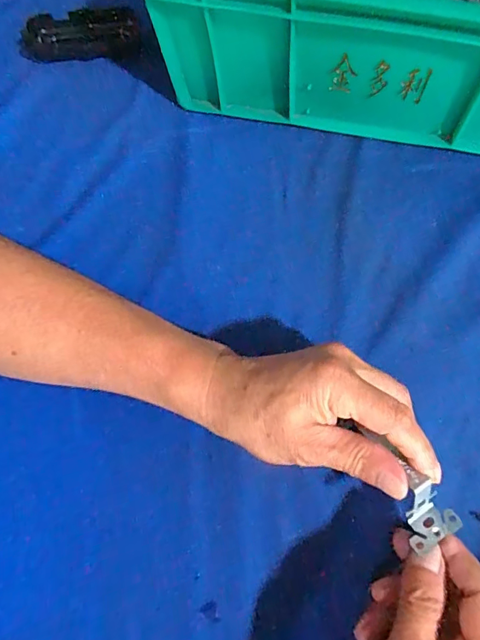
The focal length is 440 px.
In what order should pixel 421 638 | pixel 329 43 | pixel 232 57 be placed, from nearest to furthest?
pixel 421 638, pixel 329 43, pixel 232 57

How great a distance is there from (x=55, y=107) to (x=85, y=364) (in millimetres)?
285

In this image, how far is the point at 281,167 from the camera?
411 millimetres

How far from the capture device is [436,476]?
249 millimetres

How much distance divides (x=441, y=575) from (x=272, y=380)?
0.459ft

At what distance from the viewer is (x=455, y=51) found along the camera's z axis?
0.29m

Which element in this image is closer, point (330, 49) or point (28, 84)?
point (330, 49)

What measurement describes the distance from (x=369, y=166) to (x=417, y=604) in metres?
0.33

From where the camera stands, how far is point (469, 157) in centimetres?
37.7

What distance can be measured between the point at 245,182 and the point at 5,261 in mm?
212

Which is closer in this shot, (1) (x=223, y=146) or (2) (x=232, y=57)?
(2) (x=232, y=57)

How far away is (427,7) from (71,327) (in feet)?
1.07

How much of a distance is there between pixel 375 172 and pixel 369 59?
0.342 ft

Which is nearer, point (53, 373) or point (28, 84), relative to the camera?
point (53, 373)

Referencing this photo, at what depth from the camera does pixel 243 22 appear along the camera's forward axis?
0.31 metres

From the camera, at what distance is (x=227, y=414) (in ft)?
0.91

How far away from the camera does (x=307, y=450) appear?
0.26m

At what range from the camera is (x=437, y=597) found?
24.4 cm

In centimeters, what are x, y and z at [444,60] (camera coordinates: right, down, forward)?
(16.2, -20.6, 29.9)

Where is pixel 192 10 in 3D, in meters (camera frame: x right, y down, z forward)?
(-0.036, -0.237, 0.308)

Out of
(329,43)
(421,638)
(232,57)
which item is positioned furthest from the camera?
(232,57)

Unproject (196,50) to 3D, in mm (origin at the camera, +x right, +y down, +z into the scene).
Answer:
(-36, -233, 353)

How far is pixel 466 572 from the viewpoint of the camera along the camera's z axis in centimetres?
24.5
